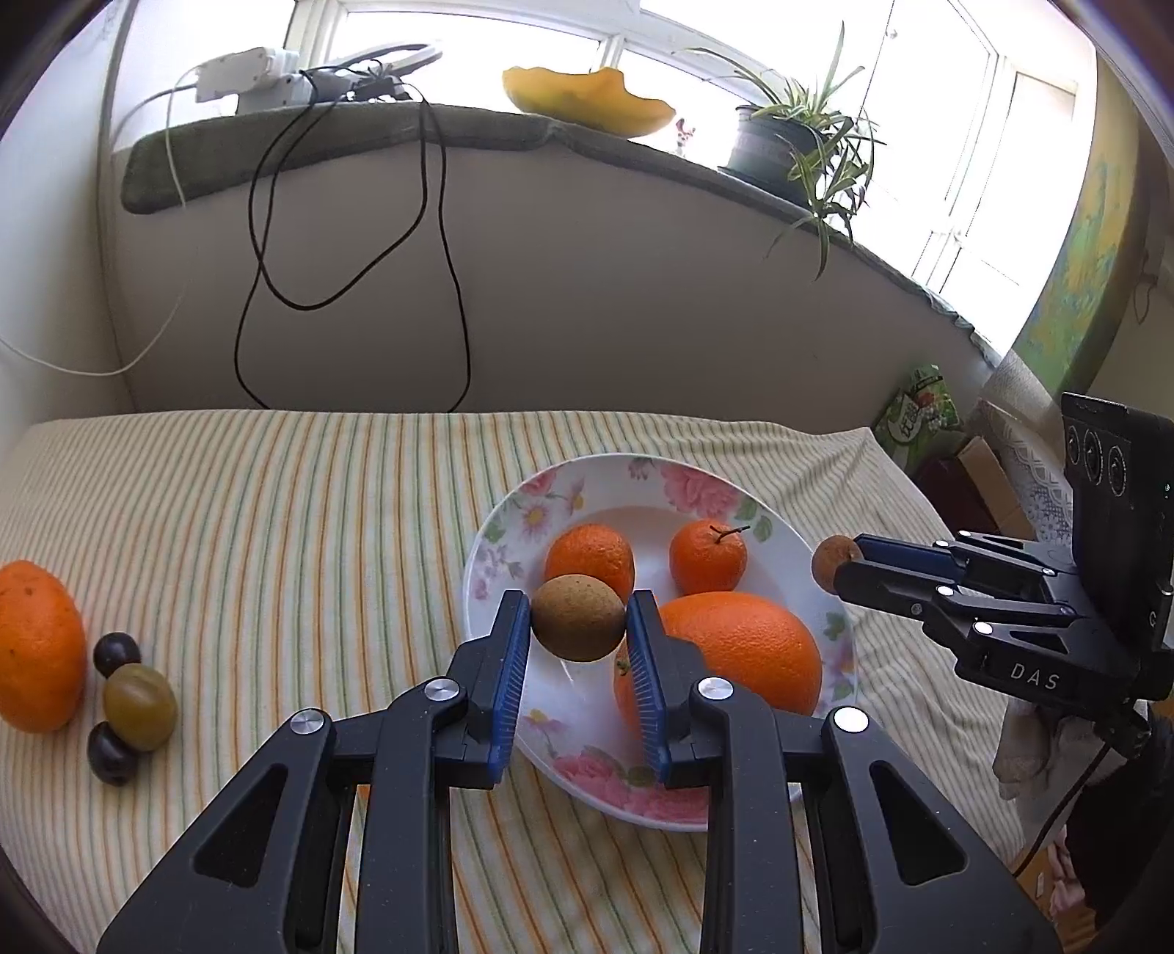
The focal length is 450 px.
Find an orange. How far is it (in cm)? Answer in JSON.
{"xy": [596, 551], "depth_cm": 17.1}
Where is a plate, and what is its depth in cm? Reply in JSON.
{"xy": [572, 733], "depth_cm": 13.5}
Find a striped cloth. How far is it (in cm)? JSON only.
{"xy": [279, 558], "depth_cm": 17.0}
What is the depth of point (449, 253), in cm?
36.3
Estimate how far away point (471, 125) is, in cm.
28.1
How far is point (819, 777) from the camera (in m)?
0.060
